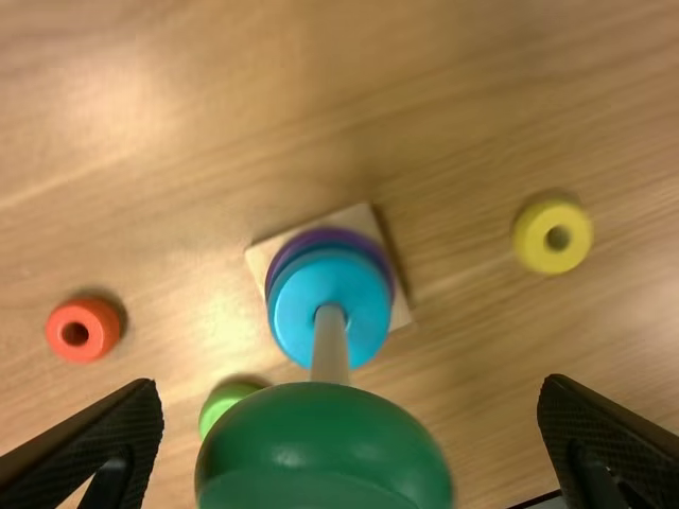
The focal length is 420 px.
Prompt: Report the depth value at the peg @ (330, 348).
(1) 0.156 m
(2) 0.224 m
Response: 1

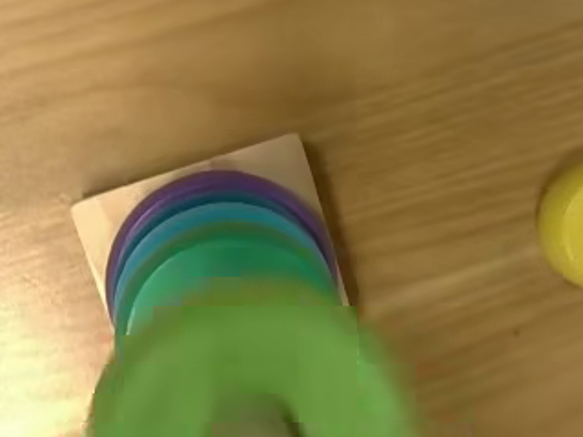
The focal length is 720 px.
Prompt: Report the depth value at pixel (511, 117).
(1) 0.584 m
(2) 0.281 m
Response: 2

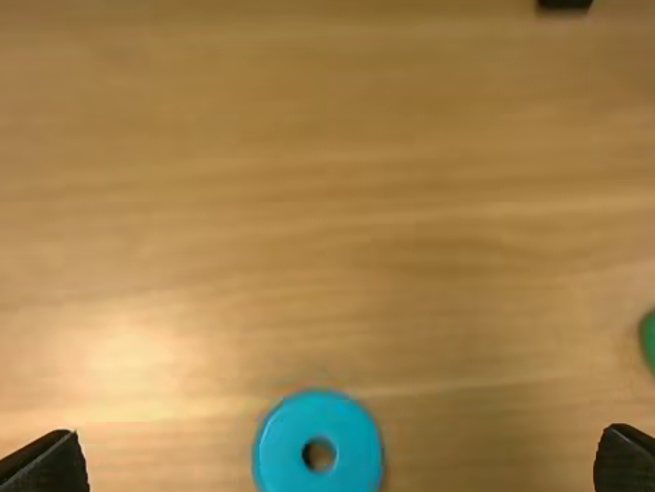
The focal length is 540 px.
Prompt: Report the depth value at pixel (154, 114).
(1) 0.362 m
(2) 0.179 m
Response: 1

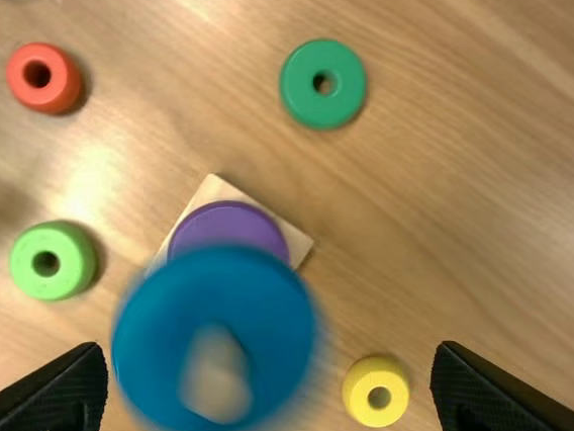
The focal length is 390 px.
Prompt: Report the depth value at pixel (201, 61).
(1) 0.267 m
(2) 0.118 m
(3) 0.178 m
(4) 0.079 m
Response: 1

